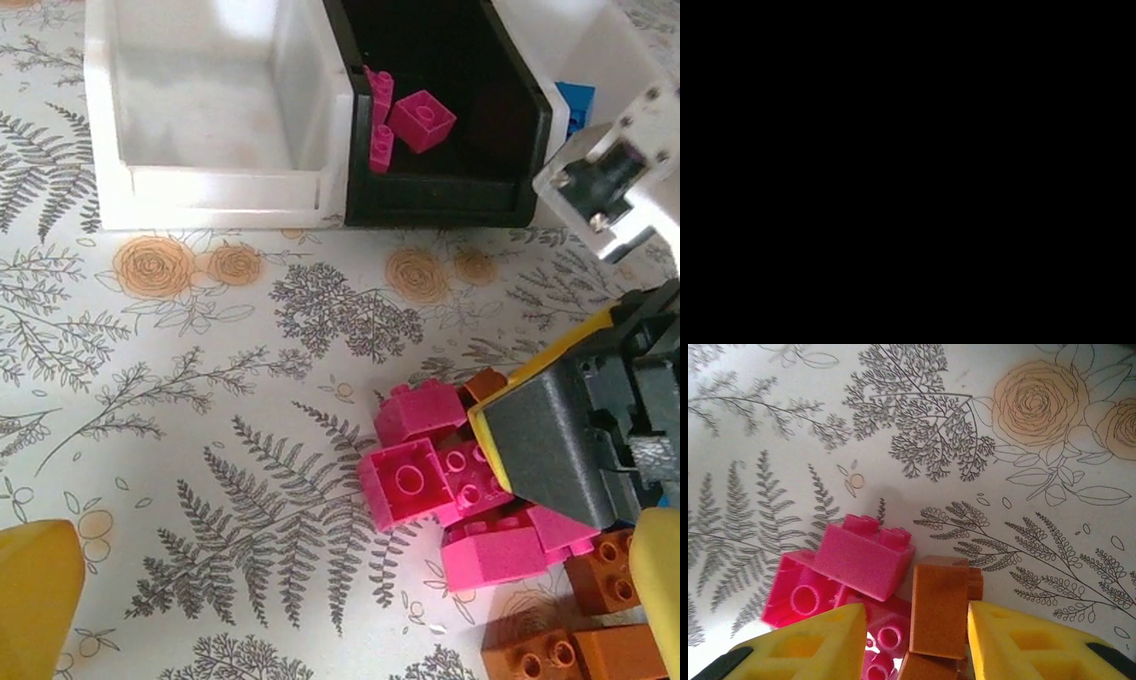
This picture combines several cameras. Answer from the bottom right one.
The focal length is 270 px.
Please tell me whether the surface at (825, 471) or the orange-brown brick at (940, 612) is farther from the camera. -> the surface at (825, 471)
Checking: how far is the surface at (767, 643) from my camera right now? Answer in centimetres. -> 6.5 cm
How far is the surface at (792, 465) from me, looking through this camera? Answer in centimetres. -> 14.4 cm
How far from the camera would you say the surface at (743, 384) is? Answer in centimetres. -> 15.1 cm
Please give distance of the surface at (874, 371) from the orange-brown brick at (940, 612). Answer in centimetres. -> 11.8 cm
